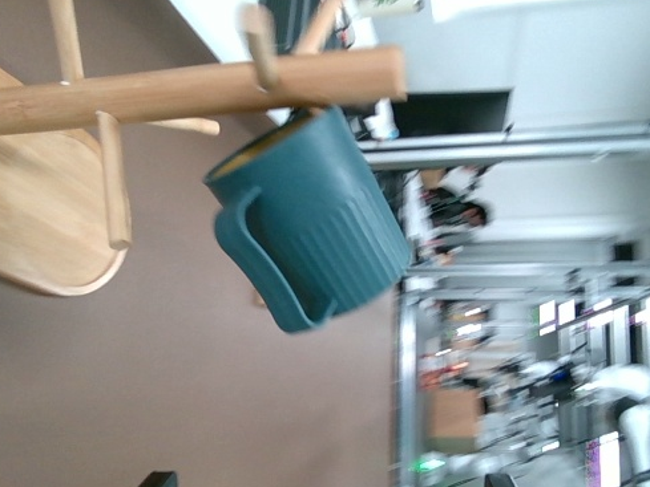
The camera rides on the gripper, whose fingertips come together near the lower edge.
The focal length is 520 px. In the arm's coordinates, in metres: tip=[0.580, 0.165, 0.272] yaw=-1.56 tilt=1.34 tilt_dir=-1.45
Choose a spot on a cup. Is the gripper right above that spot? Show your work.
Cup: pixel (317, 215)
Where the gripper would land: left of the image
Error right in the image ≈ 0.066 m
Error up in the image ≈ 0.098 m
Image right, in the arm's axes = (cos(yaw), sin(yaw)) = (cos(-1.56), sin(-1.56)) = (0.011, -1.000)
Image up, in the arm's axes = (-sin(yaw), cos(yaw)) = (1.000, 0.011)
Move = error right × image right + error up × image up = 0.066 × (0.011, -1.000) + 0.098 × (1.000, 0.011) = (0.099, -0.065) m
New position = tip + move = (0.580, 0.165) + (0.099, -0.065) = (0.679, 0.100) m
Distance to move = √(0.099² + (-0.065)²) = 0.118 m
Lined up (within 0.02 m)? 0.118 ≥ 0.02, so no
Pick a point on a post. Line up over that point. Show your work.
Post: pixel (164, 90)
Where the gripper would land: left of the image
Error right in the image ≈ 0.063 m
Error up in the image ≈ 0.164 m
Image right, in the arm's axes = (cos(yaw), sin(yaw)) = (cos(-1.56), sin(-1.56)) = (0.011, -1.000)
Image up, in the arm's axes = (-sin(yaw), cos(yaw)) = (1.000, 0.011)
Move = error right × image right + error up × image up = 0.063 × (0.011, -1.000) + 0.164 × (1.000, 0.011) = (0.165, -0.061) m
New position = tip + move = (0.580, 0.165) + (0.165, -0.061) = (0.745, 0.104) m
Distance to move = √(0.165² + (-0.061)²) = 0.176 m
Lined up already (within 0.02 m)? 0.176 ≥ 0.02, so no
